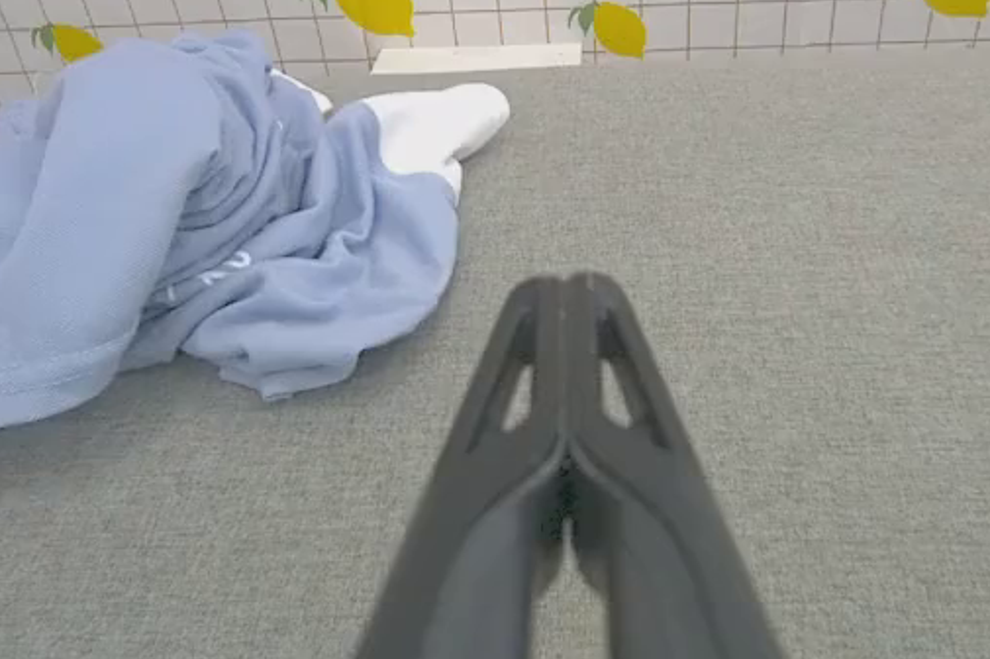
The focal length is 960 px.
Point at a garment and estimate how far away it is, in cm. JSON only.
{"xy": [138, 234], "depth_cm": 26.8}
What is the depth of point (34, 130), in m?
0.295
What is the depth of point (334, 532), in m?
0.263
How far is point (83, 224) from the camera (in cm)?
26.6
